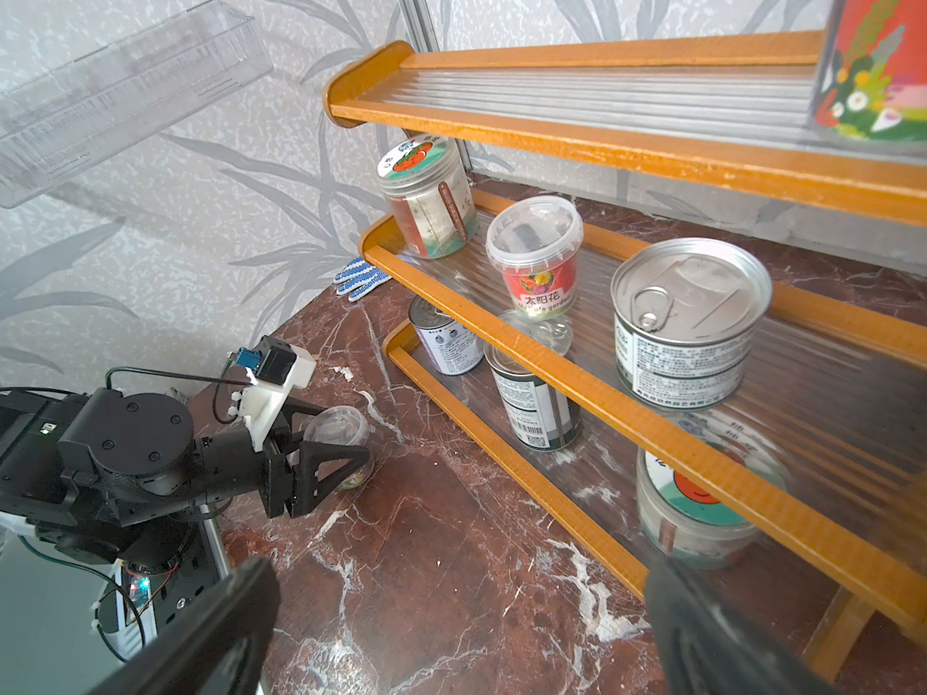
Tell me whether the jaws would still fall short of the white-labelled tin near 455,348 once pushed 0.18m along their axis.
yep
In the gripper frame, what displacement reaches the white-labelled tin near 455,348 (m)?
0.009m to the left; 0.116m down; 0.351m forward
